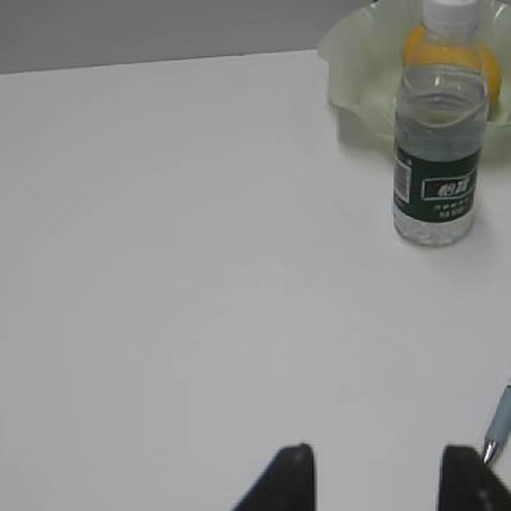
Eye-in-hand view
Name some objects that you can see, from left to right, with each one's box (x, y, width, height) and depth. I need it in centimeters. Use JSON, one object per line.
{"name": "clear plastic water bottle", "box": [393, 0, 96, 246], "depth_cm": 42.0}
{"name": "orange fruit", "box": [403, 24, 100, 82], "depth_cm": 58.7}

